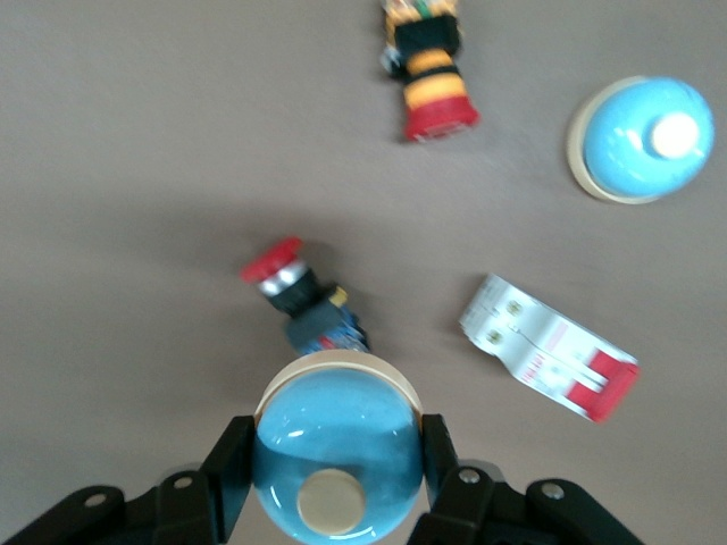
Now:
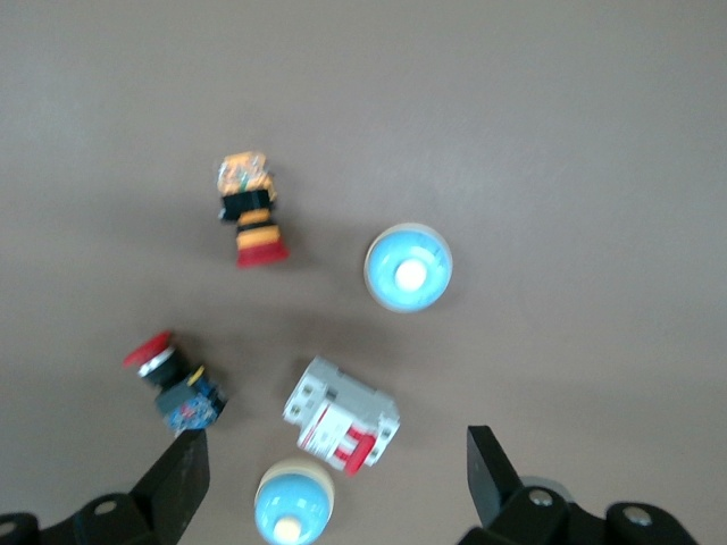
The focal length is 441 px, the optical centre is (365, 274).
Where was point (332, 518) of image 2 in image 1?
hidden
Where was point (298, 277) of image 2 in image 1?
[474, 161]
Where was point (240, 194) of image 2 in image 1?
[419, 23]
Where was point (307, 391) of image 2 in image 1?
[514, 308]
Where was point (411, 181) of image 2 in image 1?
[642, 19]
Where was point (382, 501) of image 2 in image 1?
[566, 469]
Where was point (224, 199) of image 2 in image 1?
[397, 30]
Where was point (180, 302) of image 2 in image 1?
[308, 198]
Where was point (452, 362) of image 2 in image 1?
[676, 280]
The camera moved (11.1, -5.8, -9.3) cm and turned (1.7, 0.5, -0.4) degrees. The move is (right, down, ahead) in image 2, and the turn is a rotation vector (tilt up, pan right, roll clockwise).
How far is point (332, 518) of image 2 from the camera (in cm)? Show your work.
Match in image 1: hidden, so can't triangulate
Depth ≈ 37.2 cm
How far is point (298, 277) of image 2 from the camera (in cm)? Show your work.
Match in image 1: (474, 161)
Lens distortion: small
Corrected for the turn = (474, 161) rotated by (-1.7, -0.5, 0.4) degrees = (470, 176)
Shift in x = 470 - 298 = 172 px
Pixels from centre = 470 - 365 = 105 px
Depth = (focal length * move right - pixels from centre * move ahead) / shift = (441 * 11.1 - 105 * (-9.3)) / 172 = (4895.1 - (-976.5)) / 172 = 5871.6 / 172 = 34.1 cm
